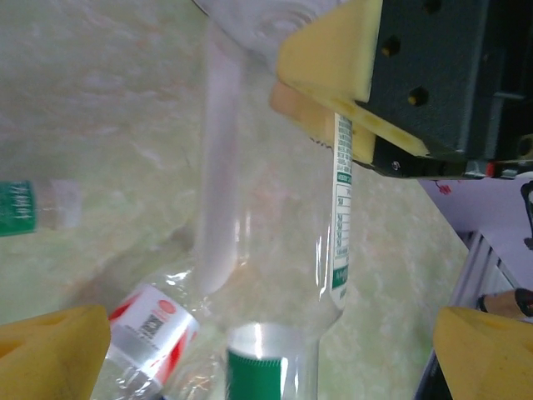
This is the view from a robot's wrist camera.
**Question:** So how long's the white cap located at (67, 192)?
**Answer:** 0.038 meters.

